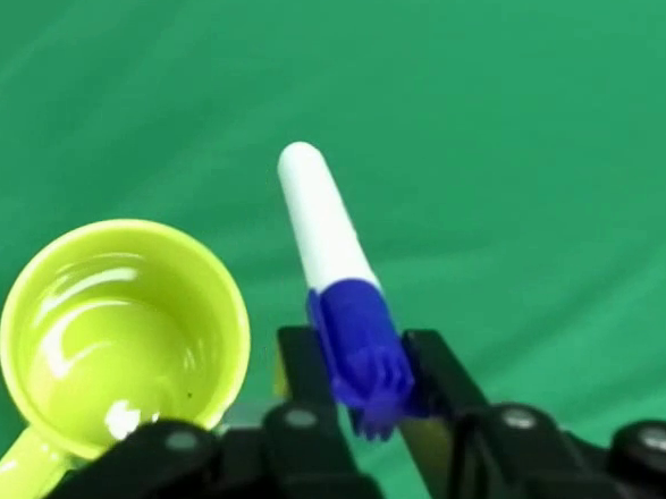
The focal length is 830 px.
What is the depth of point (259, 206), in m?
0.412
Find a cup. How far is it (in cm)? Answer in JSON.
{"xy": [123, 320], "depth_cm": 36.4}
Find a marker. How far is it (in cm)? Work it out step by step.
Location: (350, 316)
Edges: (307, 301), (375, 279)
Span in pixels = √((375 - 307)² + (301 - 279)²) = 71 px
Physical span ≈ 1.6 cm
Distance = focal length · physical span / span in pixels = 830 · 1.6 / 71 = 18.7 cm
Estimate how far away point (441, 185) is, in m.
0.432
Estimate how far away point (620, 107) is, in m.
0.464
